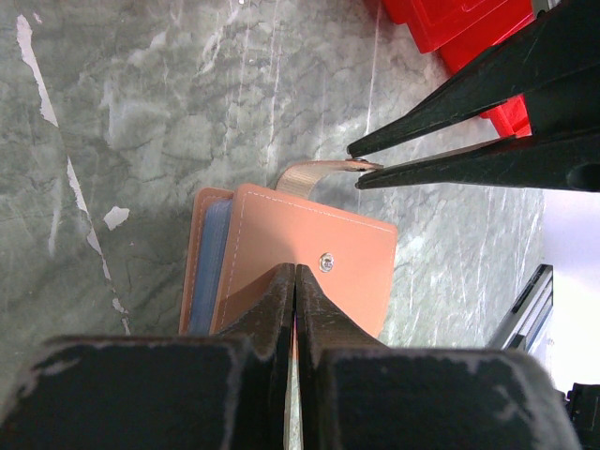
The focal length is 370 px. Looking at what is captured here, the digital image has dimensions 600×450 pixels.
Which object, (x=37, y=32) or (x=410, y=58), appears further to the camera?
(x=410, y=58)

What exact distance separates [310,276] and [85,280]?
0.249 ft

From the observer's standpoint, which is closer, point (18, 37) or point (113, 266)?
point (18, 37)

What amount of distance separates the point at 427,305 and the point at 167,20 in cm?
26.8

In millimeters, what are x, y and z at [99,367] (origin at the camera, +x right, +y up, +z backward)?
(-18, -12, -32)

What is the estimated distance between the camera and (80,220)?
11.9 cm

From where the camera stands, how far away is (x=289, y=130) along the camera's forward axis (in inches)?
7.12

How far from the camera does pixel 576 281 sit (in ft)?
2.015

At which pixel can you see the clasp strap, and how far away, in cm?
(308,176), 17.8 cm

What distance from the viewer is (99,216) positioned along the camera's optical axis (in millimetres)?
124

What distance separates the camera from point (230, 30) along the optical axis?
0.153 m

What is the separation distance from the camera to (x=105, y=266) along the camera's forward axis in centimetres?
12.6

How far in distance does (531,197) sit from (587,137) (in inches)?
18.41

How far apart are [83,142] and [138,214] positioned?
0.096 feet

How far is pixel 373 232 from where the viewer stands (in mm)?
183

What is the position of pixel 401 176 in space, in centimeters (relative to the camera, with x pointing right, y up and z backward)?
(3.9, 1.9, -14.0)

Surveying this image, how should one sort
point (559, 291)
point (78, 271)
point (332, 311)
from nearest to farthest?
point (332, 311) → point (78, 271) → point (559, 291)

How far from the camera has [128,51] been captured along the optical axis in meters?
0.126
